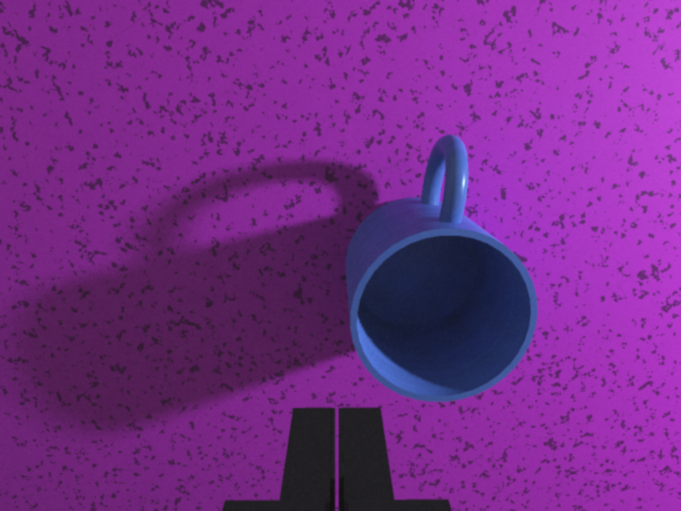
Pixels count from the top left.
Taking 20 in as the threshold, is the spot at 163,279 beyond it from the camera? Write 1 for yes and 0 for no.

0

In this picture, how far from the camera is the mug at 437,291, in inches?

11.4 in

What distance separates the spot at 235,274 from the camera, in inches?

11.3 in

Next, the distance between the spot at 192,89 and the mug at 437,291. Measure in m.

0.181 m

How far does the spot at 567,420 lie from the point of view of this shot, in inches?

12.6 in

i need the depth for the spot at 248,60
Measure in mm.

255 mm

